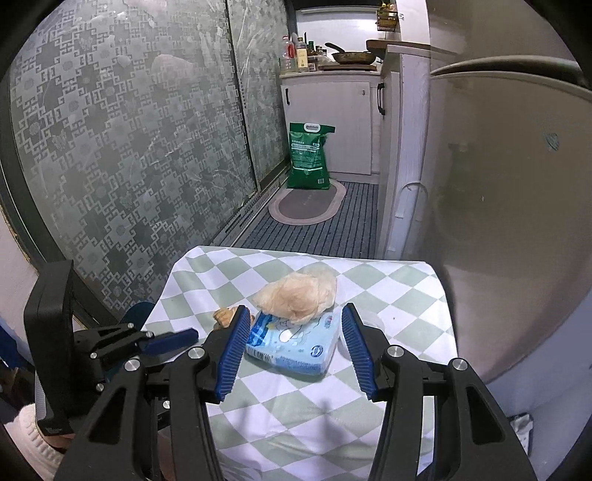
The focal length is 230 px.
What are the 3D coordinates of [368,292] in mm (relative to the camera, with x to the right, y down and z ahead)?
(73, 43, 218)

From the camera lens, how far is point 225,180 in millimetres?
878

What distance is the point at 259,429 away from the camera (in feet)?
0.402

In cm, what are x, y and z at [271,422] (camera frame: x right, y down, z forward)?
(-1.8, 12.3, 12.7)

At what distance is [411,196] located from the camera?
0.472 metres

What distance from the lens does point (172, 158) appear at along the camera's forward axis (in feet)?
1.916

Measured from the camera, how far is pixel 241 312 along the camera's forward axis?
10.8 cm

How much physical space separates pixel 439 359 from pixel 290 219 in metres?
1.038

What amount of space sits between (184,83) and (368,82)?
3.137 feet

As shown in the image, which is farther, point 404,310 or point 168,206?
point 168,206

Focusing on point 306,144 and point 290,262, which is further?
point 306,144

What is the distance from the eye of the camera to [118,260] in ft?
1.513

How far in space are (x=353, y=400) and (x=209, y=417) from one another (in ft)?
0.359

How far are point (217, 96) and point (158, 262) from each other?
2.120ft

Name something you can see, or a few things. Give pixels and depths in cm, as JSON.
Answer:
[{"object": "tissue pack", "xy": [296, 343], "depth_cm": 17.5}]

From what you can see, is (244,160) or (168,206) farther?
(244,160)

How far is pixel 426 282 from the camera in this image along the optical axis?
20.6 centimetres

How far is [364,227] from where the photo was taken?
1.038 meters
